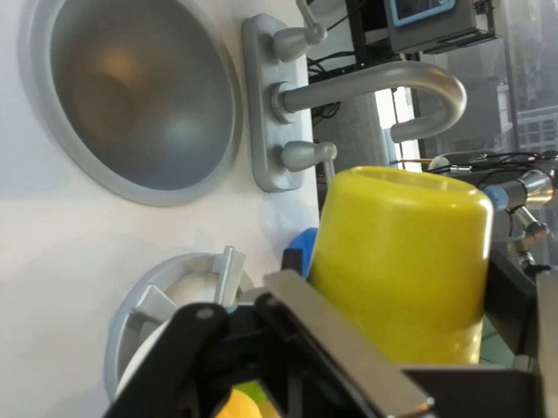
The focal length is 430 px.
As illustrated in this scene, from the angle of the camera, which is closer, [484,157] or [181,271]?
[181,271]

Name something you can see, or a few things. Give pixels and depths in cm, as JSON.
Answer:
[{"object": "faucet", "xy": [369, 87], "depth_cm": 32.8}, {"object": "cup", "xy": [404, 256], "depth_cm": 11.6}, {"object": "grey sink", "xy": [143, 110], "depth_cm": 30.6}]

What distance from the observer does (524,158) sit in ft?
5.244

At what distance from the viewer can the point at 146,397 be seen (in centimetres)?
8.1

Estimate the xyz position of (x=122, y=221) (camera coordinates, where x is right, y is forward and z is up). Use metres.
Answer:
(-0.096, 0.273, -0.008)

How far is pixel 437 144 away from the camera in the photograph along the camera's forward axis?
3.481 meters

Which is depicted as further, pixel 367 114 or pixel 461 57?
pixel 461 57

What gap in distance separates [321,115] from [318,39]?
5.599 ft

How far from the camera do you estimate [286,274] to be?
0.127 meters

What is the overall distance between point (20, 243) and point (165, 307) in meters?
0.083

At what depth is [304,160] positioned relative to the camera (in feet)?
1.193

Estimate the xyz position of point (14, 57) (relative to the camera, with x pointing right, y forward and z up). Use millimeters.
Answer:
(-136, 233, 78)

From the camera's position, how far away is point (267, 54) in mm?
369

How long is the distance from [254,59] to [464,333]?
298 mm

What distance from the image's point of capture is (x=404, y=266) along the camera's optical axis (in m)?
0.117

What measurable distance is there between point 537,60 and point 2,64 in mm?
3404

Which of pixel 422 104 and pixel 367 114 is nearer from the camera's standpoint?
pixel 367 114

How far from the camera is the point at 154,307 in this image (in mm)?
258
